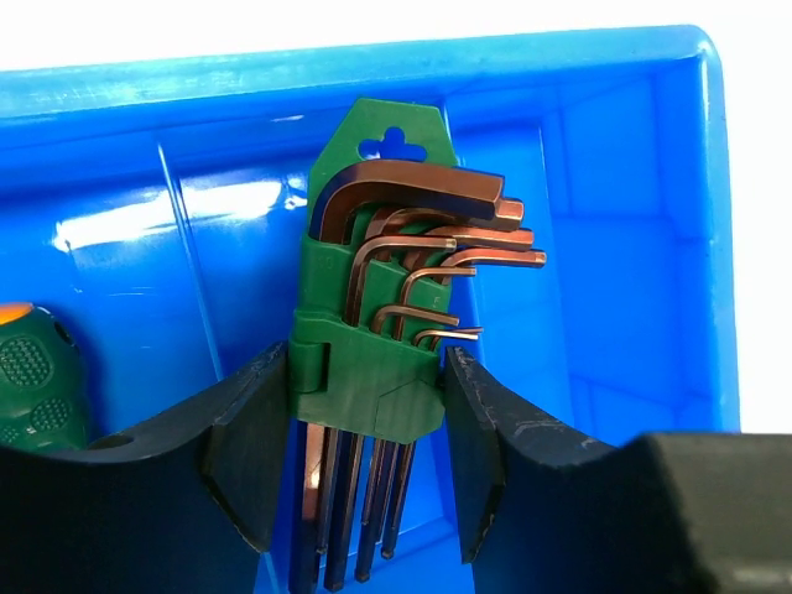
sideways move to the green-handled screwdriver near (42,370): Left 4 in.
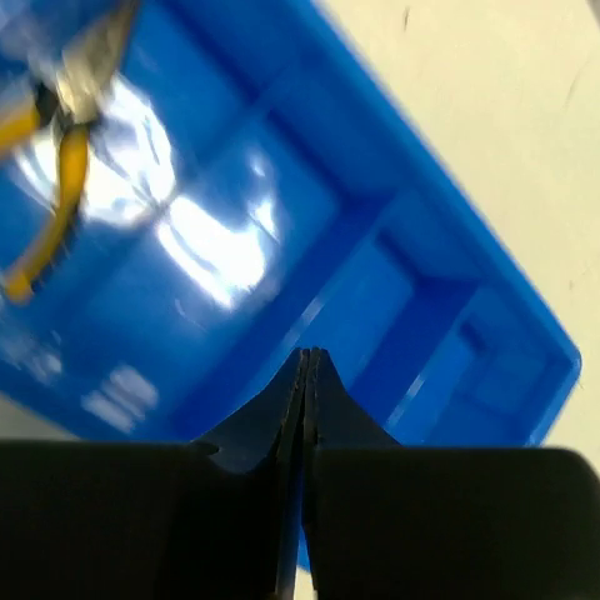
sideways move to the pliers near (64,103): Left 5 in.
